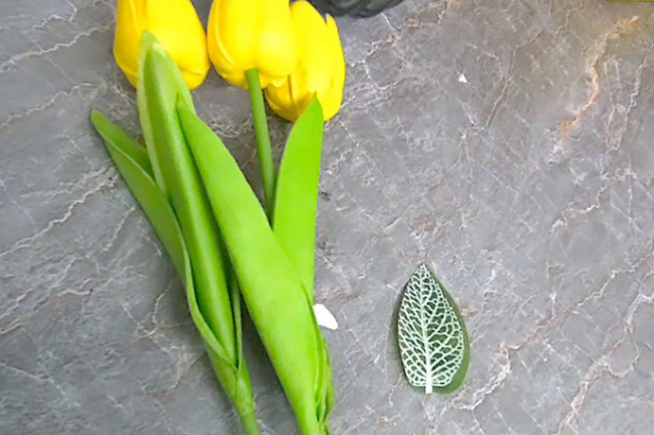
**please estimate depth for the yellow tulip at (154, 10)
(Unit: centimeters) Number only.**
22.2

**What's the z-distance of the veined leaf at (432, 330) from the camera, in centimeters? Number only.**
27.3

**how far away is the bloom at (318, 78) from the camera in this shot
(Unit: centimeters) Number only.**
25.0

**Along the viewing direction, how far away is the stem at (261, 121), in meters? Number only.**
0.230

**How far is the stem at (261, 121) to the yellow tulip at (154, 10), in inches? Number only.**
2.0

